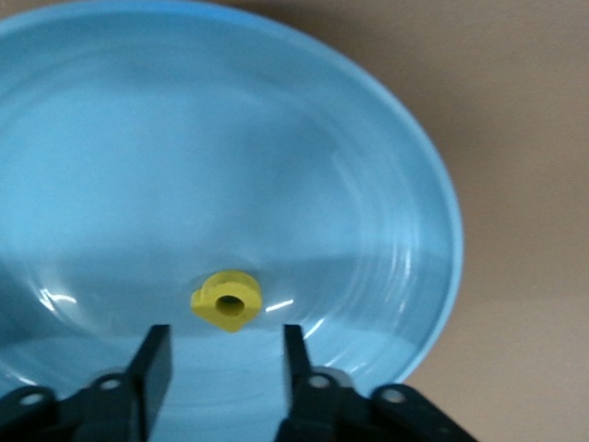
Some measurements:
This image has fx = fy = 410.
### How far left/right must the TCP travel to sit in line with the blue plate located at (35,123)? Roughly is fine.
6 centimeters left

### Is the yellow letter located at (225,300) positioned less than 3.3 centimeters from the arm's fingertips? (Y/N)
Y

